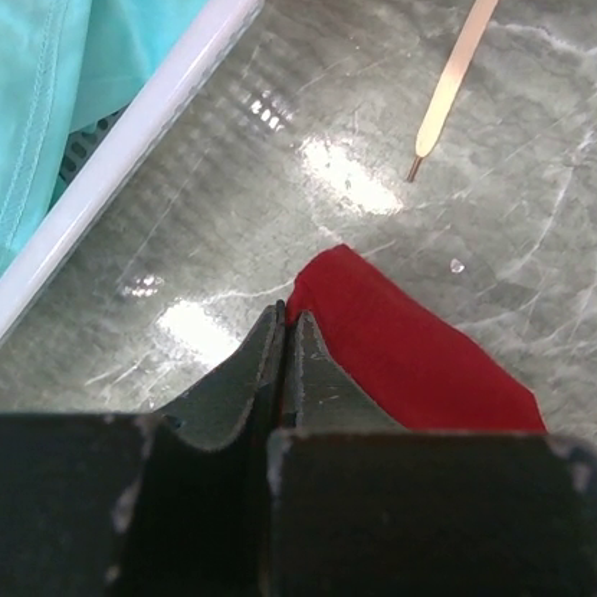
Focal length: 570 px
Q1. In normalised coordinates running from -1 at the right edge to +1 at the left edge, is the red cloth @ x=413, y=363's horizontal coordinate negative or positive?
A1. Negative

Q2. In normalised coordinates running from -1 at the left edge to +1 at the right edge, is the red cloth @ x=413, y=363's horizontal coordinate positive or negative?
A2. Positive

